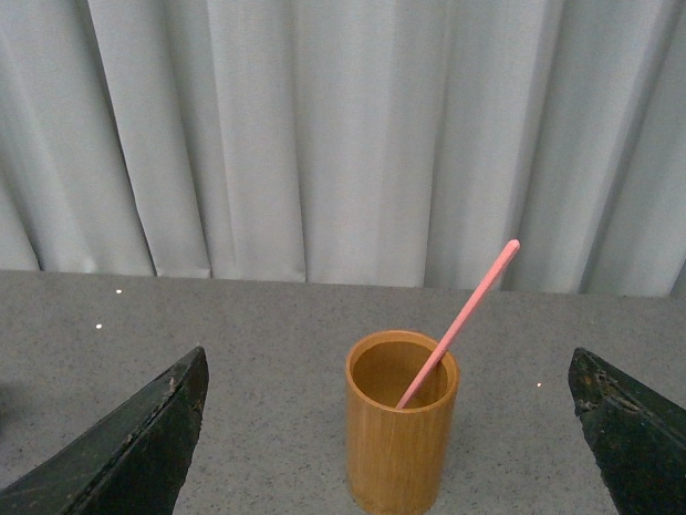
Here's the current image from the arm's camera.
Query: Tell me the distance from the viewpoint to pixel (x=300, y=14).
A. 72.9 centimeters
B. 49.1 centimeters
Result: B
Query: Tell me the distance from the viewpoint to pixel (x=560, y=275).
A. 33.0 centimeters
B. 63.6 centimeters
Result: B
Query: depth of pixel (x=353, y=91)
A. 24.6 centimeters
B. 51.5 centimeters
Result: B
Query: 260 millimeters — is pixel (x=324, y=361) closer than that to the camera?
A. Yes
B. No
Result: B
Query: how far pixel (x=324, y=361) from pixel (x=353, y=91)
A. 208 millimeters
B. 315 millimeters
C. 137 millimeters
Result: B
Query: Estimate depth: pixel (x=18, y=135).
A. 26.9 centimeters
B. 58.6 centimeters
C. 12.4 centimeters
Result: B
